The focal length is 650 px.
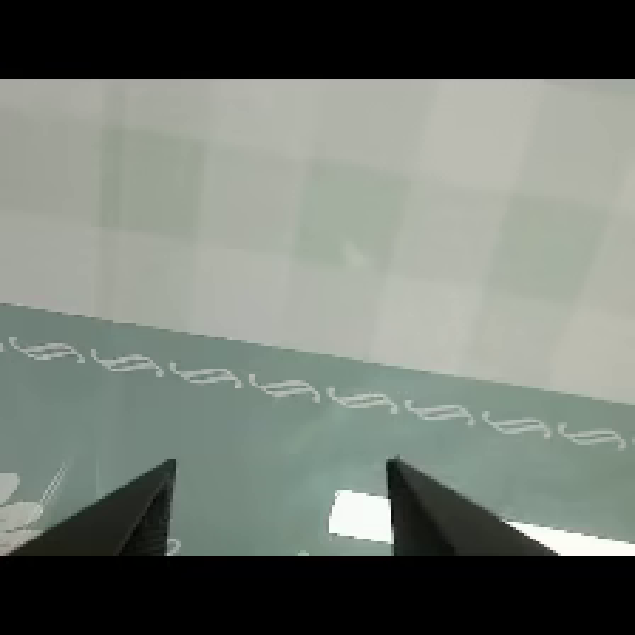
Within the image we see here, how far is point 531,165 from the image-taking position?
0.24 meters

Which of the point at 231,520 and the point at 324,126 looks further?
the point at 231,520

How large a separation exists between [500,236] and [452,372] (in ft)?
0.20

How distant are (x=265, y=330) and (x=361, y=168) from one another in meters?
0.08

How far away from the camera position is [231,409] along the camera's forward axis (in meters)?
0.30

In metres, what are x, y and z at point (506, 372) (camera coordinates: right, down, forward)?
(0.100, 0.008, 0.283)

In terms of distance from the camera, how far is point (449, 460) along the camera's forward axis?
304mm

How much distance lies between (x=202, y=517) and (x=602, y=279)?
21.0cm

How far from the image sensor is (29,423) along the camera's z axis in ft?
0.99

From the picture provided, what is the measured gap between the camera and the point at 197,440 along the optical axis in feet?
1.00

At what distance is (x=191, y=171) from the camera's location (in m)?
0.25

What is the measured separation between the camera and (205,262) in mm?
266

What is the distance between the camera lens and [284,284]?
0.883 feet

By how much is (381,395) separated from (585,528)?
0.13 metres

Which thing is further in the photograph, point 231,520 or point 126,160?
point 231,520

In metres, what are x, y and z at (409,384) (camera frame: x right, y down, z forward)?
(0.059, 0.013, 0.288)

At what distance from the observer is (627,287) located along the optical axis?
0.27 meters

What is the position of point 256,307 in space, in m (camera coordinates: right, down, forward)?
(-0.008, -0.020, 0.274)

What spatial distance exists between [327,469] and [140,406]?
9.2 cm

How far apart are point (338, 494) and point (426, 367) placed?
78 millimetres
